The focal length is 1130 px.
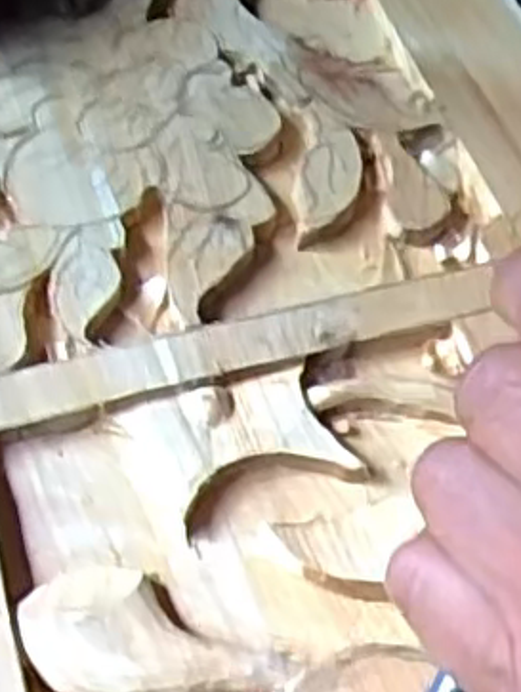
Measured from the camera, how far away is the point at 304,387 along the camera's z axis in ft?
0.952

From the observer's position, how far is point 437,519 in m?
0.224

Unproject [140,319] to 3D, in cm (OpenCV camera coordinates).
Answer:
(-3.2, -0.7, 30.1)

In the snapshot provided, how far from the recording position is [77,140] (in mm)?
326

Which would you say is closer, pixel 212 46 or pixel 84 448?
pixel 84 448

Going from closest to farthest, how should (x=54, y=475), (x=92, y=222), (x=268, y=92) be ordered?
(x=54, y=475) < (x=92, y=222) < (x=268, y=92)

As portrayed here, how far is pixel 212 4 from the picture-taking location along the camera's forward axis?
0.364 meters

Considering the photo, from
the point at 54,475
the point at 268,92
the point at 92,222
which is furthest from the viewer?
the point at 268,92

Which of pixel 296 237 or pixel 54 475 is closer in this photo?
pixel 54 475

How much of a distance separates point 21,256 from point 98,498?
2.83 inches

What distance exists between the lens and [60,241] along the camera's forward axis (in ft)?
1.006

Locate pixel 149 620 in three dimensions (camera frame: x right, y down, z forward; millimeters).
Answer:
(-25, 61, 252)

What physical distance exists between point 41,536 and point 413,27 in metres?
0.203

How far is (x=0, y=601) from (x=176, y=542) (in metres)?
0.044

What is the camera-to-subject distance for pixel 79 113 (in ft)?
1.094

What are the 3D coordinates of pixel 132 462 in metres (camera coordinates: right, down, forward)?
(-0.032, 0.029, 0.282)

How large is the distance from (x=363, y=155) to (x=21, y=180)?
0.101 metres

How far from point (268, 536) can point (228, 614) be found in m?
0.021

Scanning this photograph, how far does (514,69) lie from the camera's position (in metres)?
0.354

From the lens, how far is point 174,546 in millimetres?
269

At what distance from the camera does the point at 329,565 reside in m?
0.263

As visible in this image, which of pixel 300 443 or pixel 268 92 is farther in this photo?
pixel 268 92

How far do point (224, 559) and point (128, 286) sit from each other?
8.2 cm
